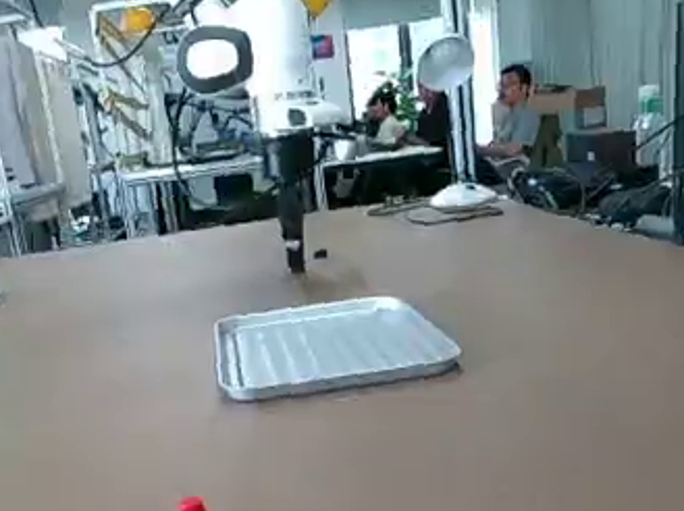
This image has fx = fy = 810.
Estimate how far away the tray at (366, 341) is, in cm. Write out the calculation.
Actual size ≈ 20.2 cm
Edges: (218, 362), (442, 330)
Apparent size = √((442 − 218)² + (362 − 330)²) = 226 px
Distance = focal length × actual size ÷ apparent size = 810 × 20.2 ÷ 226 = 72.4 cm
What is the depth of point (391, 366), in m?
0.665
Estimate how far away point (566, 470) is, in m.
0.451
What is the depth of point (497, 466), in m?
0.468
